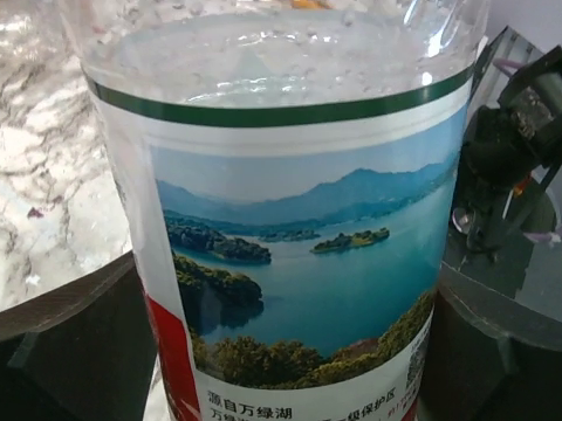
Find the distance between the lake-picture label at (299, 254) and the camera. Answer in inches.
2.6
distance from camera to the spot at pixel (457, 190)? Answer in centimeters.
45.1
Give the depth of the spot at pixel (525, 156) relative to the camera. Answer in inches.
16.5
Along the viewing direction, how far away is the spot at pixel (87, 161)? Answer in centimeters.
33.9
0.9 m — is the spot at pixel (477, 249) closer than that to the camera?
Yes
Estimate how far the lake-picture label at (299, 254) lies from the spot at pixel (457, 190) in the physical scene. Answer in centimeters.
42.4
